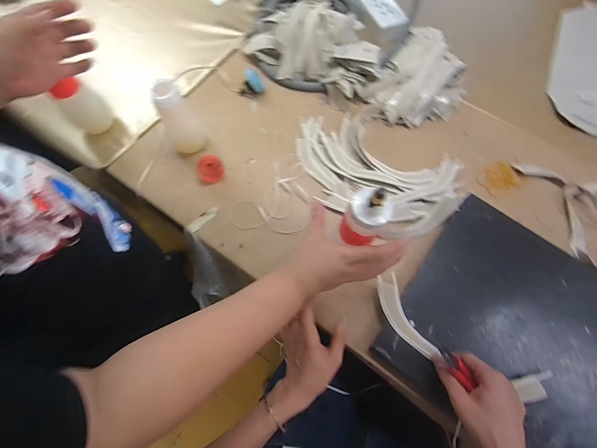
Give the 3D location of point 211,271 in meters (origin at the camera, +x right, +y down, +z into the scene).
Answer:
(-0.152, 0.083, 0.488)

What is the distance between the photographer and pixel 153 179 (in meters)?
0.491

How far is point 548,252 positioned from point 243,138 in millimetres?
547

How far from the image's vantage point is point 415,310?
40.9cm

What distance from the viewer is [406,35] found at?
1.997ft

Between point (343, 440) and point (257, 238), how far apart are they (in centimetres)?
33.8

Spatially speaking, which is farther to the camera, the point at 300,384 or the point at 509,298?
the point at 509,298

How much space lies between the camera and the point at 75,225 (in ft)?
0.952

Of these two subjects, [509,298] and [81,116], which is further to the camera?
[81,116]

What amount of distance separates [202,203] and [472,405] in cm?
46.7

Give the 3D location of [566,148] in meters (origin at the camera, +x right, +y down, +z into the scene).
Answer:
(0.533, -0.149, 0.557)

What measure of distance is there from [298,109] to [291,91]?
4.5 centimetres

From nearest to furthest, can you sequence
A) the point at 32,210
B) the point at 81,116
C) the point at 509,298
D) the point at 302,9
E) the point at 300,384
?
the point at 32,210 → the point at 300,384 → the point at 509,298 → the point at 81,116 → the point at 302,9

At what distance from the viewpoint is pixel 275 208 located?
18.99 inches

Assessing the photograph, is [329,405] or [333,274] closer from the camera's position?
[333,274]

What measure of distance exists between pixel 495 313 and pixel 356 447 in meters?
0.290

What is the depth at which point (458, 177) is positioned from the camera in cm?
50.1

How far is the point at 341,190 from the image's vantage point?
491mm

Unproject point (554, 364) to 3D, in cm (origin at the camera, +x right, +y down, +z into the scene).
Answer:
(35.4, 19.4, 38.7)

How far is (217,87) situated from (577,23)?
2.962 feet

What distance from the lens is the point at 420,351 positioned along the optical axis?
38.7 cm

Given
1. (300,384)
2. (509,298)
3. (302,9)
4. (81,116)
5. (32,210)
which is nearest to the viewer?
(32,210)

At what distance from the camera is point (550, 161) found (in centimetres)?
57.1
